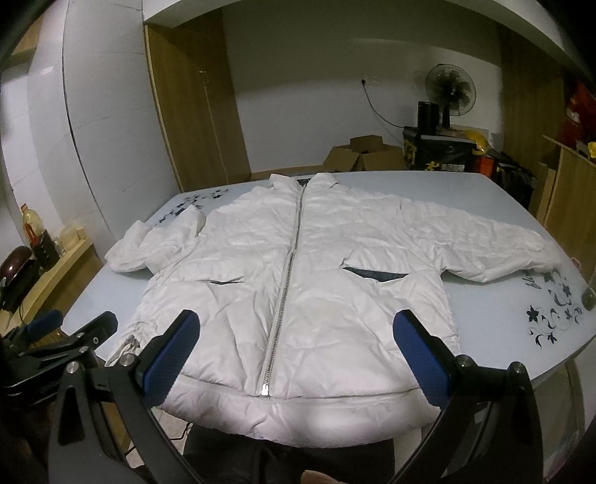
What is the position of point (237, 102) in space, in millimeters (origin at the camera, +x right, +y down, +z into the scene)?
(-529, -1267, 1700)

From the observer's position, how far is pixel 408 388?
0.184 meters

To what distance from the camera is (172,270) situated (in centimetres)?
42.7

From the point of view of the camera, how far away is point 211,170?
1.367 metres

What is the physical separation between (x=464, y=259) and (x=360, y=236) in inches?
8.05

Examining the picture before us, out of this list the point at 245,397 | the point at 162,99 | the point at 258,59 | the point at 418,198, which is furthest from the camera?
the point at 258,59

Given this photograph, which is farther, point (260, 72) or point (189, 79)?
point (260, 72)

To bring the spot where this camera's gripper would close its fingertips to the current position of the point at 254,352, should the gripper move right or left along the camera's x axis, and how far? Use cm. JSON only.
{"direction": "left", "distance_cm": 5.6}

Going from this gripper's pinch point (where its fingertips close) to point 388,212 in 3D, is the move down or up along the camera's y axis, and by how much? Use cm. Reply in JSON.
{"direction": "up", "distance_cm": 11.1}

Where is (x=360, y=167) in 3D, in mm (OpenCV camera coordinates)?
(415, -511, 1409)

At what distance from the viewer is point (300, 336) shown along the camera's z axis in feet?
0.911

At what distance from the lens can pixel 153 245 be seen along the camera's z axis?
566 millimetres

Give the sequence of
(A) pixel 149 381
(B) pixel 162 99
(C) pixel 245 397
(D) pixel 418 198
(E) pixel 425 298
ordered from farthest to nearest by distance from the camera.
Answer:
(B) pixel 162 99, (D) pixel 418 198, (E) pixel 425 298, (C) pixel 245 397, (A) pixel 149 381

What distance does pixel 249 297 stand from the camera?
35.3 cm

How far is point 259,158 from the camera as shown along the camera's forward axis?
2021 mm

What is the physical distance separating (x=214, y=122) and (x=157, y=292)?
1404 millimetres

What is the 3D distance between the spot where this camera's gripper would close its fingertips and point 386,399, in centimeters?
16.4

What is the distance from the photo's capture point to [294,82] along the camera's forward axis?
155.7 cm

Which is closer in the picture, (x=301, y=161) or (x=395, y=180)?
(x=395, y=180)

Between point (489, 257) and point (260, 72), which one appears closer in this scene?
point (489, 257)

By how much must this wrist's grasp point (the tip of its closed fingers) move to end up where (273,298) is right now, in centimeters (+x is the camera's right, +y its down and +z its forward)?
(-3.9, 4.5, 21.8)

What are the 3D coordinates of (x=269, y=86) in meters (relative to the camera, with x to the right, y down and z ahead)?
(-0.237, -1.345, 1.594)

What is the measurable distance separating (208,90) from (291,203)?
1283 millimetres

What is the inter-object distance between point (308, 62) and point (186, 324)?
6.683ft

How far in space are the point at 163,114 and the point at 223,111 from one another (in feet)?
2.445

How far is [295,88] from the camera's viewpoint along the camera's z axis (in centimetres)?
159.0

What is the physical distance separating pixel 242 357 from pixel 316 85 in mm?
1962
